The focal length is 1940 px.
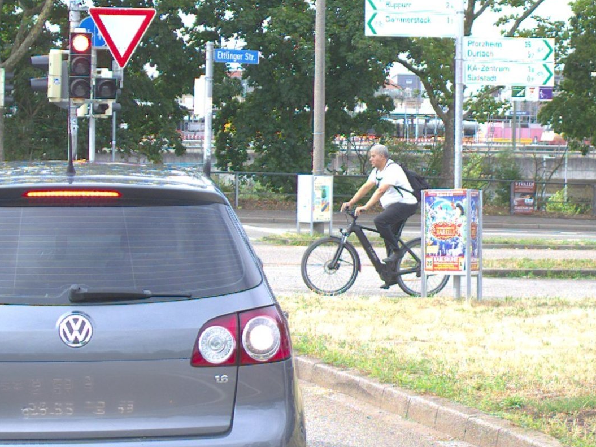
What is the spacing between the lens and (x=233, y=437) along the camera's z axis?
6.72 metres

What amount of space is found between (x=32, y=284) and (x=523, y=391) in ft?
15.2

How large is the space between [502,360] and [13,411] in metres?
7.69

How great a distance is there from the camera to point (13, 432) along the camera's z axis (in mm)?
6615

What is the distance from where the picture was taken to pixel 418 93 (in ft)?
167

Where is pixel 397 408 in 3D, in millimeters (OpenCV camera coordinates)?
(629, 1166, 12267)

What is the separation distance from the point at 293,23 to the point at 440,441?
3593cm

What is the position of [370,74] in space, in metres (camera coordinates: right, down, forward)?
(1.80, -3.65, 47.75)

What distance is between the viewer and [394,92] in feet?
157

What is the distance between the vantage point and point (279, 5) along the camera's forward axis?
4781 cm

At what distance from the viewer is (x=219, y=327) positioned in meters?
6.76

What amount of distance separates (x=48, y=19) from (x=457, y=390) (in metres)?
35.0

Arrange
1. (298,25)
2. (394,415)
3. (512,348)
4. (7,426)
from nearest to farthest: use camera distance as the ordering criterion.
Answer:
(7,426)
(394,415)
(512,348)
(298,25)

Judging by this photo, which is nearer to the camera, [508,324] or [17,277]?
[17,277]

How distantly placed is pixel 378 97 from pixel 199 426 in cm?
4128

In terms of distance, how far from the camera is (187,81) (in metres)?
50.5

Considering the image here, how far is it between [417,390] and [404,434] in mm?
994

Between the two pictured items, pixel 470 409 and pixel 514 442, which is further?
pixel 470 409

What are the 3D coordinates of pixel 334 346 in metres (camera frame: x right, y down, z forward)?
(0.27, 0.91, 14.39)

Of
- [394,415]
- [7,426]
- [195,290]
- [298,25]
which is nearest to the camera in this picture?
[7,426]

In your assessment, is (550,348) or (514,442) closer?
(514,442)

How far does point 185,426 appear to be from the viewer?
669 cm

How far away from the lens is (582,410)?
1084cm
